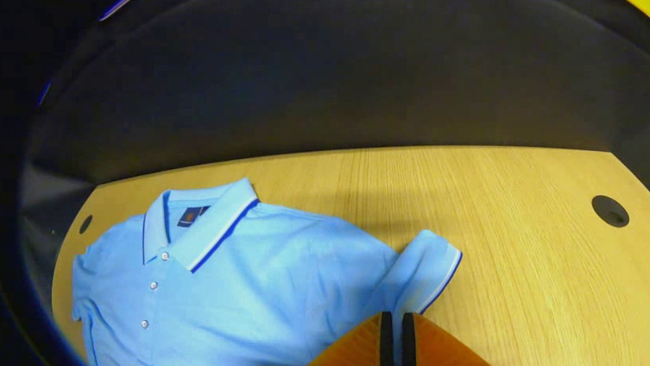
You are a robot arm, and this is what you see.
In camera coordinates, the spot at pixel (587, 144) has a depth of twenty-three centimetres.
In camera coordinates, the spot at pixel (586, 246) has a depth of fourteen centimetres.
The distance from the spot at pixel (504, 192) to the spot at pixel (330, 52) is twenty-five centimetres.
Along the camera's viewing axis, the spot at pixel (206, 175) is thirty-five centimetres out.
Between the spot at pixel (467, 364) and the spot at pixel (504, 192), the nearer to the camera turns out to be the spot at pixel (467, 364).
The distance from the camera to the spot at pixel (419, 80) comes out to twenty-three centimetres.
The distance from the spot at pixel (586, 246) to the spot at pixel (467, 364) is twenty-one centimetres.
